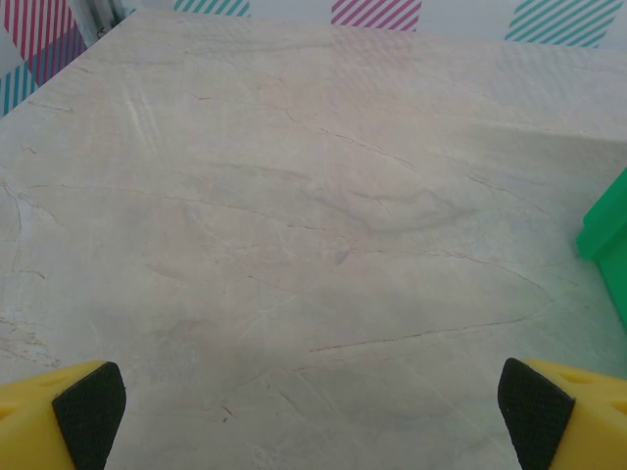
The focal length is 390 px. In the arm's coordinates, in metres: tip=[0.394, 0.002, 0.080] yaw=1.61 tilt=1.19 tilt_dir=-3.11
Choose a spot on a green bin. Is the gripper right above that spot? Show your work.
Green bin: at (605, 230)
Spot straight below the gripper: (304, 449)
Error right in the picture ~ 0.144 m
Error up in the picture ~ 0.088 m
Picture right, in the arm's axes = (cos(yaw), sin(yaw)) = (cos(1.61), sin(1.61)) = (-0.039, 0.999)
Picture up, in the arm's axes = (-sin(yaw), cos(yaw)) = (-0.999, -0.039)
Move = error right * picture right + error up * picture up = 0.144 * (-0.039, 0.999) + 0.088 * (-0.999, -0.039) = (-0.094, 0.140) m
Target = tip + move = (0.394, 0.002) + (-0.094, 0.140) = (0.300, 0.142) m
Distance to move = sqrt((-0.094)**2 + 0.140**2) = 0.169 m
Lined up (within 0.02 m)? 0.169 >= 0.02, so no
